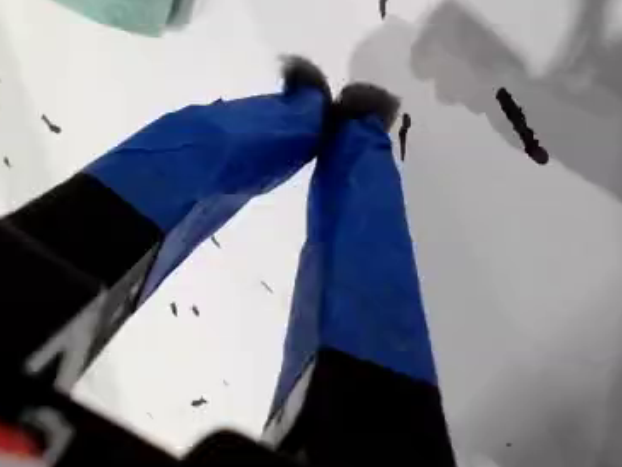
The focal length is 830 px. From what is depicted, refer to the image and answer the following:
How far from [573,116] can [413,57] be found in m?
0.035

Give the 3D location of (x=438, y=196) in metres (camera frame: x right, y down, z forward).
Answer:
(0.026, -0.007, 0.169)

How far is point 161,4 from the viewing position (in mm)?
203

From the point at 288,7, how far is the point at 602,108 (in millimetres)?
74

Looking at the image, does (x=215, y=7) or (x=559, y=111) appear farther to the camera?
(x=215, y=7)

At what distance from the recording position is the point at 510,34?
0.148m

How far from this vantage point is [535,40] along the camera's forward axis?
0.145 metres

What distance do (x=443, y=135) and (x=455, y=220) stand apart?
1.8 cm

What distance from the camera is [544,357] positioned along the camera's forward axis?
0.539 feet

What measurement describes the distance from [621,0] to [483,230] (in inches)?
2.02

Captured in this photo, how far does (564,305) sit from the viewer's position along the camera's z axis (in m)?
0.158

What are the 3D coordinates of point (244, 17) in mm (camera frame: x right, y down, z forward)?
(-16, -50, 193)

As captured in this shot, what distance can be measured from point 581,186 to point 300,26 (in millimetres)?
71

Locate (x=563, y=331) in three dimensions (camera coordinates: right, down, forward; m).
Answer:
(0.048, 0.019, 0.160)

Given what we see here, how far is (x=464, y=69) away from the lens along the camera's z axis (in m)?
0.157

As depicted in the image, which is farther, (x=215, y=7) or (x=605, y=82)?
(x=215, y=7)

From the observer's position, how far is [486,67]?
0.503ft

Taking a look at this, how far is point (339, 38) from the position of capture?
6.88 inches

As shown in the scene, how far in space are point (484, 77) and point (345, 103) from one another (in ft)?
0.114

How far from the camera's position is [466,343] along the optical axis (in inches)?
6.94
